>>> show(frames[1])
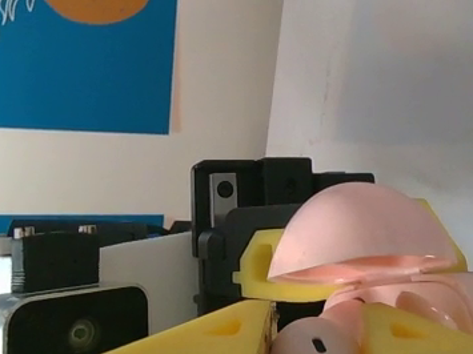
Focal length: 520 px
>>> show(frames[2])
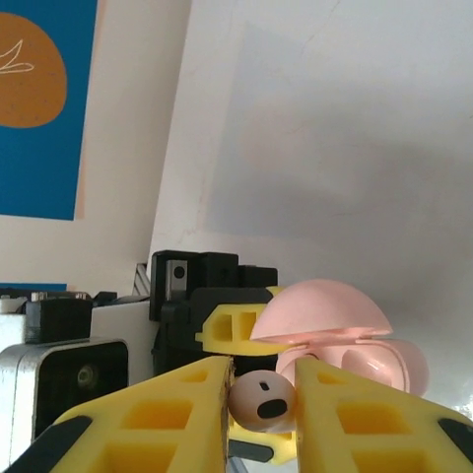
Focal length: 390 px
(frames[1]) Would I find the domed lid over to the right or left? Right.
